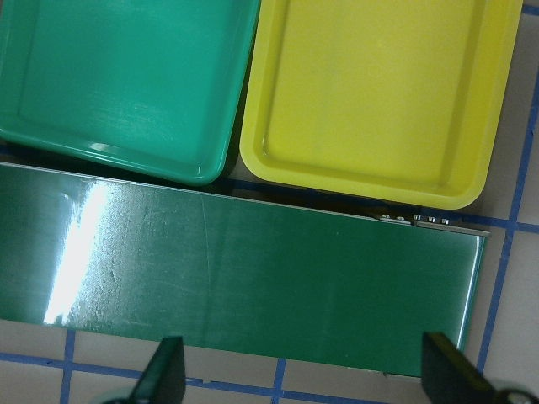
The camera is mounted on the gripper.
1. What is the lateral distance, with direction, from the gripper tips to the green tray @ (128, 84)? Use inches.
7 inches to the left
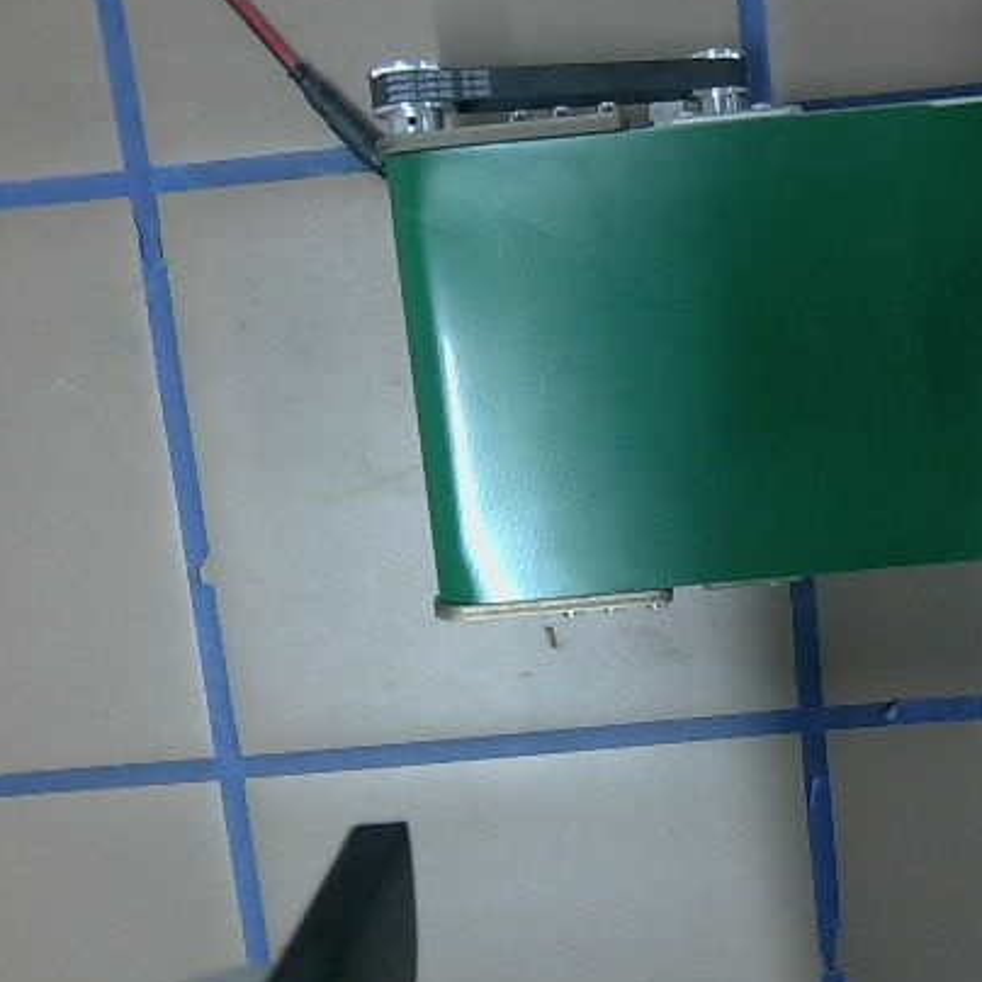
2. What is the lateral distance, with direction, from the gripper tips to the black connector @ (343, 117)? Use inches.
5 inches to the left
